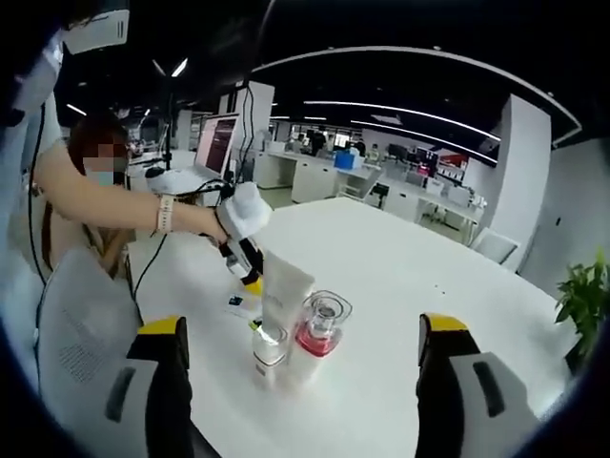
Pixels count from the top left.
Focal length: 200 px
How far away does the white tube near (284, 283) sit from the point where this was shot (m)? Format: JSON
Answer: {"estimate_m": 0.18}
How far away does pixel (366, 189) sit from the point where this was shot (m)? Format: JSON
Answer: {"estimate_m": 2.14}
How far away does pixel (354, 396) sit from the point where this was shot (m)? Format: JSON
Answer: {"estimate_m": 0.20}
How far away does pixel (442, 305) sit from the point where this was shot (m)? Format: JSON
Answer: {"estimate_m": 0.40}
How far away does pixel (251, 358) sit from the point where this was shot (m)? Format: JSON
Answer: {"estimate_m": 0.25}
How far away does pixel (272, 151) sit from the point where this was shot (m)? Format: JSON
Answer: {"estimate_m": 3.68}
